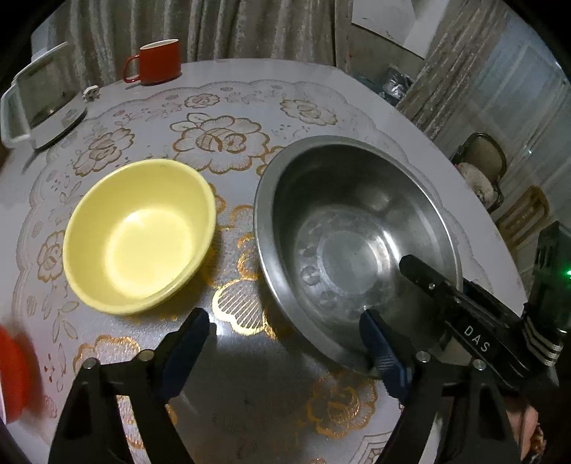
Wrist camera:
the plastic bowl at (141,236) → point (252,110) length: 22.7 centimeters
which nearer the table at (357,86) vs point (347,309): point (347,309)
point (201,160) camera distance: 19.7 centimeters
the table at (357,86) distance from the steel bowl at (357,246): 51.8 centimeters
point (252,110) depth beyond the plastic bowl at (141,236): 11.3 centimeters
the steel bowl at (357,246) depth estimate: 17.9 centimeters
